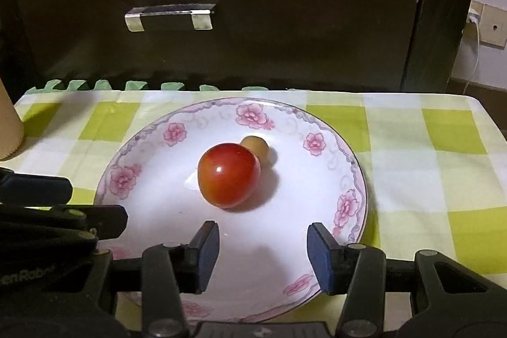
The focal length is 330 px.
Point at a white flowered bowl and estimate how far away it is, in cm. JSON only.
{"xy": [314, 180], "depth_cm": 23.4}
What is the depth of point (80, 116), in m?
0.317
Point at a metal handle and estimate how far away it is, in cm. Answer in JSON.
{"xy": [191, 15], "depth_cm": 26.9}
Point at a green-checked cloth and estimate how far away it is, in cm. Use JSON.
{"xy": [445, 178], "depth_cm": 23.3}
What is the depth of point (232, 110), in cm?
26.8
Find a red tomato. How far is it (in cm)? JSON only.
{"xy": [227, 170], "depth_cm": 20.6}
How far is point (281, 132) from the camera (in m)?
0.258
